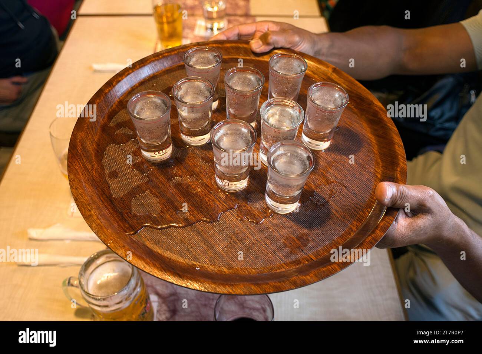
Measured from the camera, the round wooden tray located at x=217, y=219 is 567mm away.
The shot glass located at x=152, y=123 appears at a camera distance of 573mm.
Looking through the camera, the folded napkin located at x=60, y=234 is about 695mm away.
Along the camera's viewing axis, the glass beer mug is 605mm out.
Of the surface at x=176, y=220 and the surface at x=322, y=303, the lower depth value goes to the surface at x=176, y=220.
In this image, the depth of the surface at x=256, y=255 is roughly 540mm.
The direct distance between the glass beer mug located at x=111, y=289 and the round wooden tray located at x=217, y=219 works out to 165mm.
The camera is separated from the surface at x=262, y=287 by 504mm.
